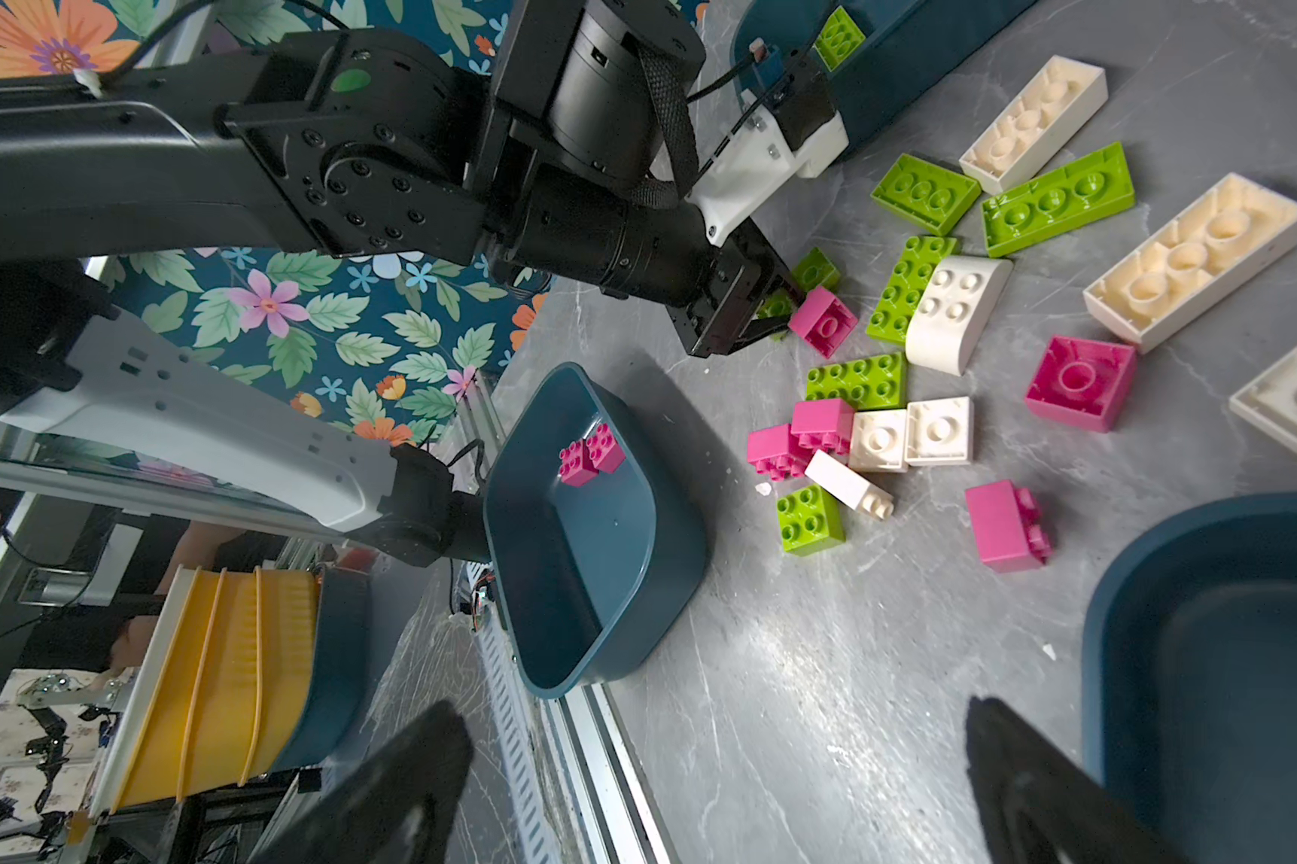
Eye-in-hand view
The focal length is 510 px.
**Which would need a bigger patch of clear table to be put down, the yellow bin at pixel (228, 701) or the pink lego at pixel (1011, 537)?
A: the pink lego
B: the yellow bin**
B

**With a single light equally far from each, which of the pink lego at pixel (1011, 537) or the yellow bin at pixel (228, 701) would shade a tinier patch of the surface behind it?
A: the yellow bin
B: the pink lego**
B

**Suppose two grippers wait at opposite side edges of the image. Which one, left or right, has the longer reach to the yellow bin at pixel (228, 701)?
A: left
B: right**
B

